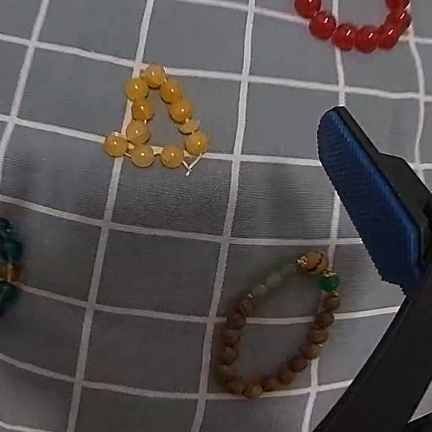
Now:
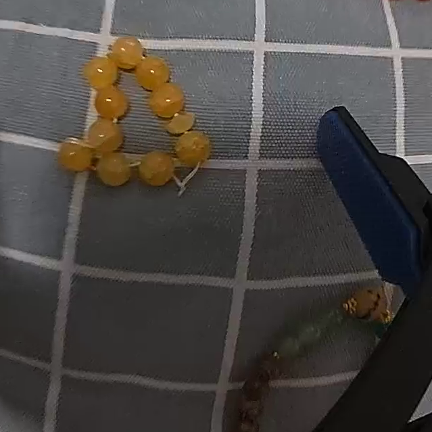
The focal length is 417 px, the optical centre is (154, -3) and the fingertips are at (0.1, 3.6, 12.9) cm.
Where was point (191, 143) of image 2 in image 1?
[196, 140]
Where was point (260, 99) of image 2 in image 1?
[243, 114]
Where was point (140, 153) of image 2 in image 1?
[161, 145]
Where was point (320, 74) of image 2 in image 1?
[286, 100]
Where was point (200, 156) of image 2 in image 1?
[201, 149]
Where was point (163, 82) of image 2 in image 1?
[179, 97]
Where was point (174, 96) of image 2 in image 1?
[186, 107]
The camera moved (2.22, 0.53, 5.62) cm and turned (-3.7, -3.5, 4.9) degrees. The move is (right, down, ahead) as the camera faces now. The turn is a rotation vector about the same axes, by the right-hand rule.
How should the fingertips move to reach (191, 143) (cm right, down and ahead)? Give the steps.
Match in image 1: (196, 140)
Lens distortion: small
With the camera's turn undone = (196, 140) rotated by (3.7, 3.5, -4.9) degrees = (232, 107)
Disparity in x = 232 - 191 = 41 px
Pixels from centre = 232 - 154 = 78 px
Depth = (focal length * move right - pixels from centre * move ahead) / disparity = (417 * 2.22 - 78 * 5.62) / 41 = (925.74 - 438.36) / 41 = 487.38 / 41 = 11.9 cm
Right of the camera ≈ 1.1 cm
Down from the camera ≈ 4.4 cm
Offset = (right, down, depth) - fingertips = (1.1, 4.4, 11.9) - (0.1, 3.6, 12.9) = (1.0, 0.8, -1.0) cm
Would closing now pinch that exact spot? yes
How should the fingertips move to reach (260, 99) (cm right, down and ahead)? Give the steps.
Match in image 1: (243, 114)
Lens distortion: too large to triangulate
Estimated depth ≈ 12.1 cm
Right of the camera ≈ 3.2 cm
Down from the camera ≈ 3.1 cm
Offset = (right, down, depth) - fingertips = (3.2, 3.1, 12.1) - (0.1, 3.6, 12.9) = (3.1, -0.5, -0.8) cm
Would closing now pinch that exact spot? maybe
